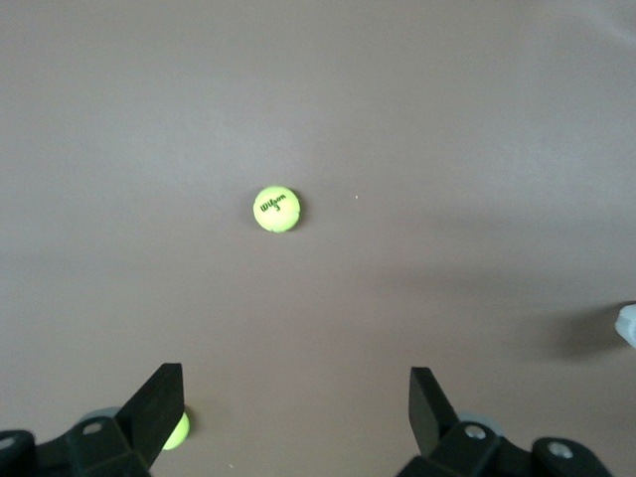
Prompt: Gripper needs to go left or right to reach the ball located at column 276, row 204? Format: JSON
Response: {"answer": "left"}

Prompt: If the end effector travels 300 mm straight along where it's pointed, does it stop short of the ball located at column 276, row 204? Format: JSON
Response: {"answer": true}

